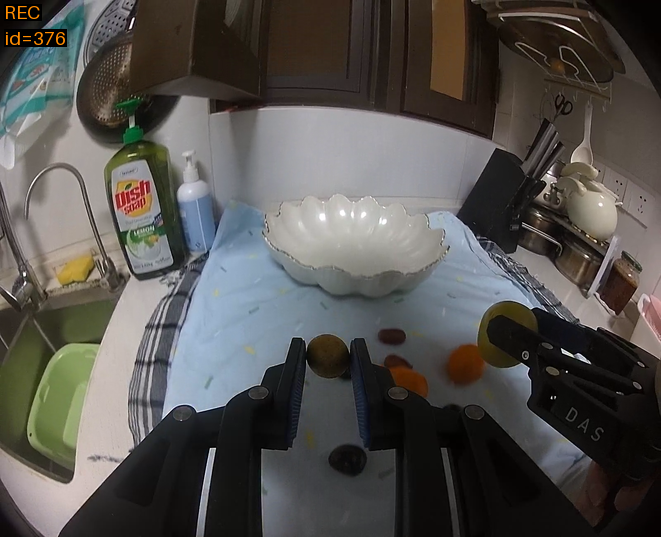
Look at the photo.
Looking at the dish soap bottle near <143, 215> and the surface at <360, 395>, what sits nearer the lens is the surface at <360, 395>.
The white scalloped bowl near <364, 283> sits 28.8 cm from the camera.
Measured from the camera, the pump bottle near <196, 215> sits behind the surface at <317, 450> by 19.2 cm.
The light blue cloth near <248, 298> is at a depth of 32.9 cm.
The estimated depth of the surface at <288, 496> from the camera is 14.1 cm.
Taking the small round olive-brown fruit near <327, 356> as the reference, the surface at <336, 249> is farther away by 32.2 cm.
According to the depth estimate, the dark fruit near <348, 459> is 15.9 cm from the camera.
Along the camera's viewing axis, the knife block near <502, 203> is 44.4 cm out.
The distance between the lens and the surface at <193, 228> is 38.1 cm.
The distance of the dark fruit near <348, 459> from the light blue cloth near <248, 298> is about 23.8 cm.
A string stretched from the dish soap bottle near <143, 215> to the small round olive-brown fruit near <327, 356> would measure 35.8 cm.
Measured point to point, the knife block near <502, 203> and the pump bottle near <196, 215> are 61.0 cm apart.
